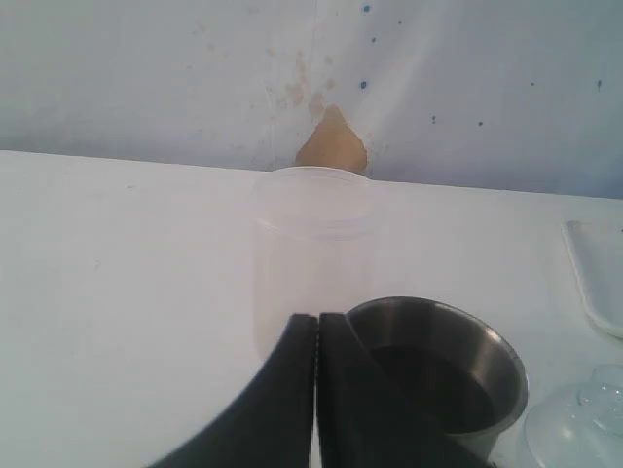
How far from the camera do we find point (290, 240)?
29.7 centimetres

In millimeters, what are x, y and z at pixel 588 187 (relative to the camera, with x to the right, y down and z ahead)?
(441, -39, 765)

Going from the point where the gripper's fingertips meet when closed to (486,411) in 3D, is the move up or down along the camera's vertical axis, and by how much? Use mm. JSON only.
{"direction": "down", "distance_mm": 62}

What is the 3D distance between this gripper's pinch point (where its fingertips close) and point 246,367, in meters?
0.26

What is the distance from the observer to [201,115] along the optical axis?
2.433ft

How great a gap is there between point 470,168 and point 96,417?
0.63m

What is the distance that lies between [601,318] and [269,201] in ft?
1.07

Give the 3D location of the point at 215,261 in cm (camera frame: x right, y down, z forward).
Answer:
(-9.6, 5.0, 48.9)

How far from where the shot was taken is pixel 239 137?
758mm

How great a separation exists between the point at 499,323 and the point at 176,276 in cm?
30.2

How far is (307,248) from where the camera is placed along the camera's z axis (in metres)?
0.30

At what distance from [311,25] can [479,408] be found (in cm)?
58.8

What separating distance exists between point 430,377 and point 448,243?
325 mm

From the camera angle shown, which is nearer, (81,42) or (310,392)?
(310,392)

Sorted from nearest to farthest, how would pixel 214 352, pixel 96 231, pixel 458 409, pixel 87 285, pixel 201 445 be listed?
pixel 201 445 < pixel 458 409 < pixel 214 352 < pixel 87 285 < pixel 96 231

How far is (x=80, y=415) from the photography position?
0.32 meters

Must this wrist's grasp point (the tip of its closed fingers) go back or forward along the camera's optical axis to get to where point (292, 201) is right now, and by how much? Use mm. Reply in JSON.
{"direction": "forward", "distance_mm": 203}

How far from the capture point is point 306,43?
70.1 cm

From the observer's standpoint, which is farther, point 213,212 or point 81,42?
point 81,42

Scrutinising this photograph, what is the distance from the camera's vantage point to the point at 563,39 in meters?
0.67

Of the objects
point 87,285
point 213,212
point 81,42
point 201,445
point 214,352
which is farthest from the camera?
point 81,42

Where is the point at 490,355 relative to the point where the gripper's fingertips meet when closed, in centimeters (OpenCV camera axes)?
(8.6, 3.7, 11.5)

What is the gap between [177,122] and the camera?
745mm

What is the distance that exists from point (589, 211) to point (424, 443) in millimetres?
711

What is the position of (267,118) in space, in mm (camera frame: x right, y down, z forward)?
(-67, -146, 746)

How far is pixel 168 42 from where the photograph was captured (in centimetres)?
69.4

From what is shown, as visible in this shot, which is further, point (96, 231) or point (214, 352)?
point (96, 231)
